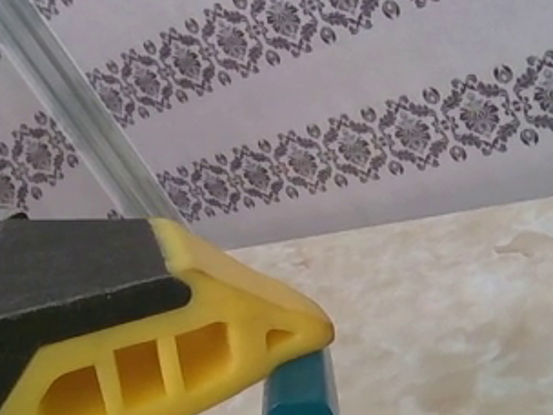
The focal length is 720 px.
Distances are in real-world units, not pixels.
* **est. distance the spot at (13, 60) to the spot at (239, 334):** 69.6 cm
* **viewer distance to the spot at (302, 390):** 11.7 cm
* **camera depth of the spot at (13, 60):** 73.7 cm
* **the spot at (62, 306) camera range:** 9.9 cm
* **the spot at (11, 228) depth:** 13.7 cm
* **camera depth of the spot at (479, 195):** 62.5 cm
